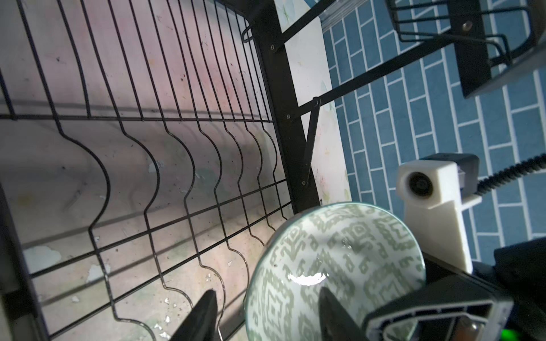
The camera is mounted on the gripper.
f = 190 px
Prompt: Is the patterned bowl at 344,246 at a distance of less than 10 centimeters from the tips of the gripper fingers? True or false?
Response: true

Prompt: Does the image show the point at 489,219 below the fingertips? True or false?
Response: false

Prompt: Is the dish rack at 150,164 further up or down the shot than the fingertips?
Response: up

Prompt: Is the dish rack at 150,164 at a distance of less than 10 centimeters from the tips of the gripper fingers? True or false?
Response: false

